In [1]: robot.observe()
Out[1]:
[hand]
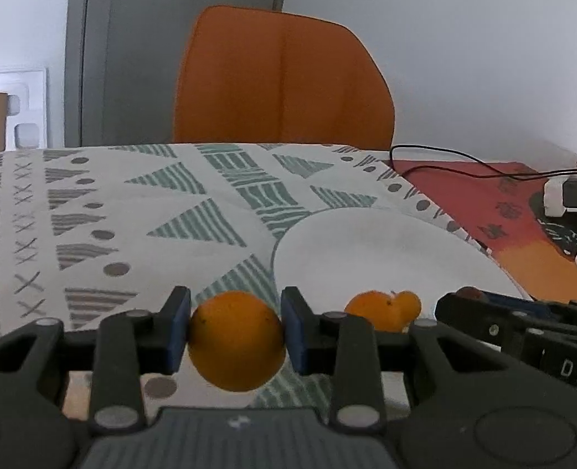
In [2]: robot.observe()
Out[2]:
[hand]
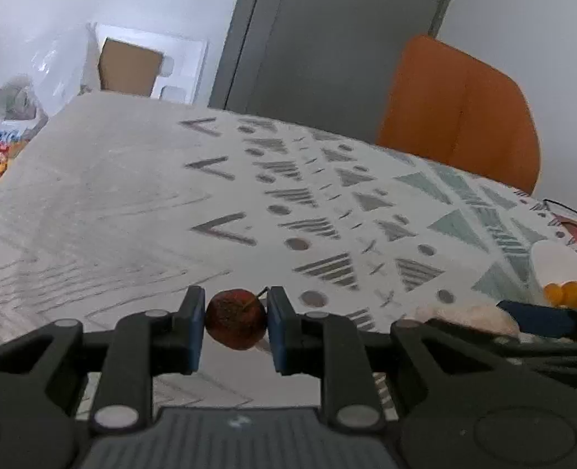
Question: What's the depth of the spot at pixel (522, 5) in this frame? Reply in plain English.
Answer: The depth of the spot at pixel (522, 5) is 45.2 in.

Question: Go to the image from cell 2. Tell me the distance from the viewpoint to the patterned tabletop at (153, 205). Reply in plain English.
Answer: The range from the camera to the patterned tabletop at (153, 205) is 11.3 in.

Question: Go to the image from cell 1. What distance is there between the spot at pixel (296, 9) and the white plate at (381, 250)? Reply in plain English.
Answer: A straight line from the spot at pixel (296, 9) to the white plate at (381, 250) would be 58.7 in long.

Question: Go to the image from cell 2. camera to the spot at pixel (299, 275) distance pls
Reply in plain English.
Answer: The distance between the camera and the spot at pixel (299, 275) comes out to 11.0 in.

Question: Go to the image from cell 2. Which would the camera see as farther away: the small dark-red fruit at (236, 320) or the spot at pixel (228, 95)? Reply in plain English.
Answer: Out of the small dark-red fruit at (236, 320) and the spot at pixel (228, 95), the one further from the camera is the spot at pixel (228, 95).

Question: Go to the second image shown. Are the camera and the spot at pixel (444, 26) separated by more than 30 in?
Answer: yes

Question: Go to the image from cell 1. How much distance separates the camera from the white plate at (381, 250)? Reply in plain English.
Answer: The picture puts the white plate at (381, 250) at a depth of 13.6 in.

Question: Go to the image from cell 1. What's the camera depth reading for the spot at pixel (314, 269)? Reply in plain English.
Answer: The spot at pixel (314, 269) appears at a camera distance of 11.8 in.

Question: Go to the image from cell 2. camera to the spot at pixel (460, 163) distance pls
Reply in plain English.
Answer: Relative to the camera, the spot at pixel (460, 163) sits at a depth of 34.3 in.

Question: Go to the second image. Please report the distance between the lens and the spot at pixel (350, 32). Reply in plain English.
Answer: Looking through the camera, the spot at pixel (350, 32) is about 61.9 in away.

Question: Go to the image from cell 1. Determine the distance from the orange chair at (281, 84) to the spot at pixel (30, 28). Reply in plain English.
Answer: The actual distance between the orange chair at (281, 84) and the spot at pixel (30, 28) is close to 43.5 in.

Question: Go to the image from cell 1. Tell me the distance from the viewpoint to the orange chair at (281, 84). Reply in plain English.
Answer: The range from the camera to the orange chair at (281, 84) is 30.8 in.

